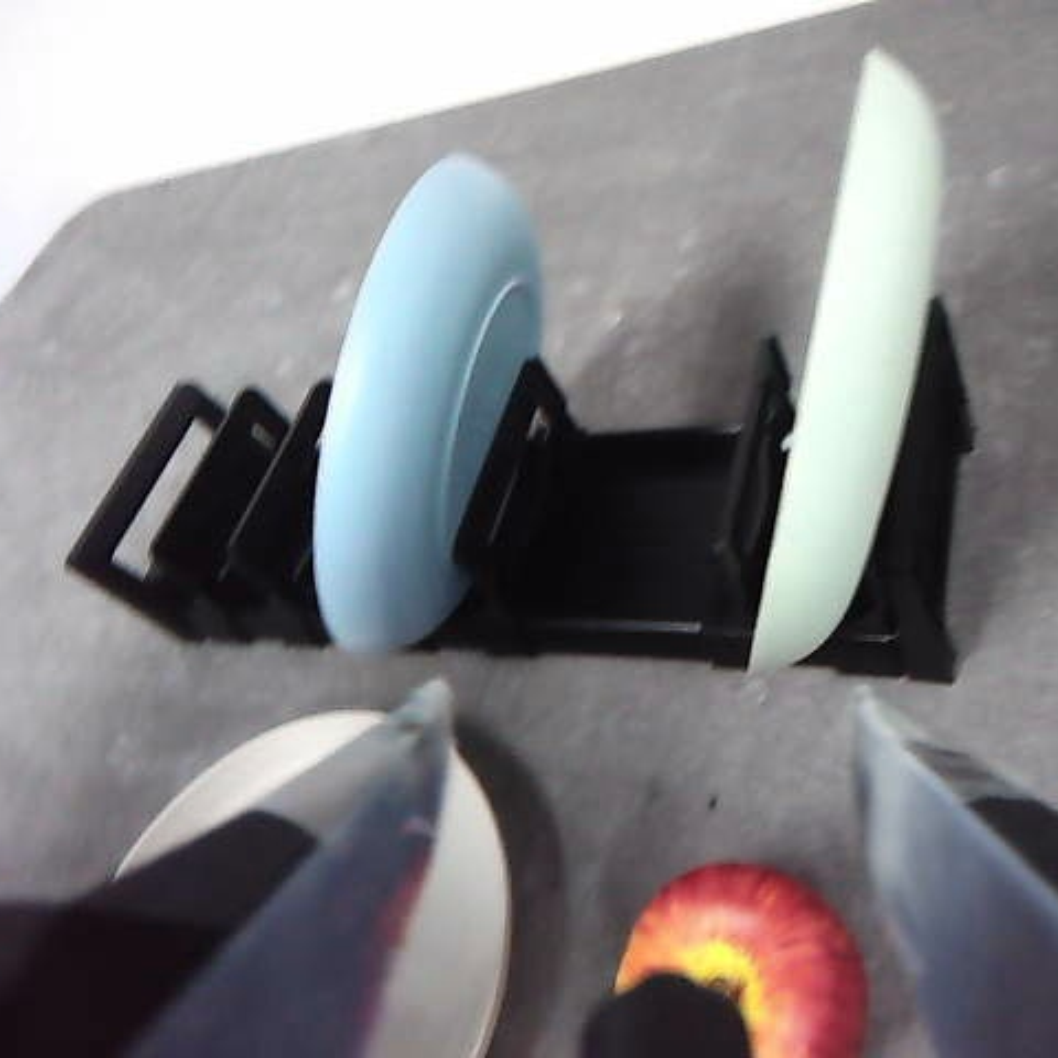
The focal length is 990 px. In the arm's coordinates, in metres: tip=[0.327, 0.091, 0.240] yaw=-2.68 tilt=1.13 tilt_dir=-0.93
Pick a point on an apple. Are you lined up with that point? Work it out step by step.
Apple: at (757, 946)
Going straight down, the gripper lands: below the image
Offset right in the image ≈ -0.028 m
Offset up in the image ≈ 0.027 m
Image right, in the arm's axes = (cos(yaw), sin(yaw)) = (cos(-2.68), sin(-2.68)) = (-0.895, -0.445)
Image up, in the arm's axes = (-sin(yaw), cos(yaw)) = (0.445, -0.895)
Move = offset right × image right + offset up × image up = -0.028 × (-0.895, -0.445) + 0.027 × (0.445, -0.895) = (0.037, -0.012) m
New position = tip + move = (0.327, 0.091) + (0.037, -0.012) = (0.364, 0.079) m
Distance to move = √(0.037² + (-0.012)²) = 0.039 m
Lined up (within 0.02 m)? 0.039 ≥ 0.02, so no
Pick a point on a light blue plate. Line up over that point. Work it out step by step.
Light blue plate: at (426, 400)
Going straight down, the gripper lands: below the image
Offset right in the image ≈ -0.101 m
Offset up in the image ≈ 0.173 m
Image right, in the arm's axes = (cos(yaw), sin(yaw)) = (cos(-2.68), sin(-2.68)) = (-0.895, -0.445)
Image up, in the arm's axes = (-sin(yaw), cos(yaw)) = (0.445, -0.895)
Move = offset right × image right + offset up × image up = -0.101 × (-0.895, -0.445) + 0.173 × (0.445, -0.895) = (0.167, -0.110) m
New position = tip + move = (0.327, 0.091) + (0.167, -0.110) = (0.494, -0.019) m
Distance to move = √(0.167² + (-0.110)²) = 0.200 m
Lined up before moving (within 0.02 m)? 0.200 ≥ 0.02, so no
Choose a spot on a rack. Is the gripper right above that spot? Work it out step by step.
Rack: at (635, 532)
Going straight down, the gripper lands: below the image
Offset right in the image ≈ -0.083 m
Offset up in the image ≈ 0.231 m
Image right, in the arm's axes = (cos(yaw), sin(yaw)) = (cos(-2.68), sin(-2.68)) = (-0.895, -0.445)
Image up, in the arm's axes = (-sin(yaw), cos(yaw)) = (0.445, -0.895)
Move = offset right × image right + offset up × image up = -0.083 × (-0.895, -0.445) + 0.231 × (0.445, -0.895) = (0.177, -0.170) m
New position = tip + move = (0.327, 0.091) + (0.177, -0.170) = (0.504, -0.079) m
Distance to move = √(0.177² + (-0.170)²) = 0.245 m
Lined up (within 0.02 m)? 0.245 ≥ 0.02, so no
